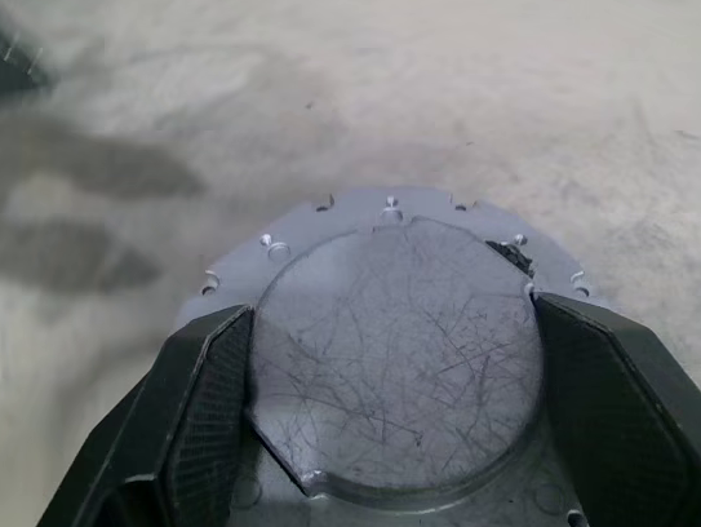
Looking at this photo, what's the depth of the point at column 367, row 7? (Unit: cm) 24.4 centimeters.
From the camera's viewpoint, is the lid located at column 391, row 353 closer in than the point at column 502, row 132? Yes.
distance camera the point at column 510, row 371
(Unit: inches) 3.5 inches.
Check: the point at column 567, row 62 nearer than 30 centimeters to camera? Yes.
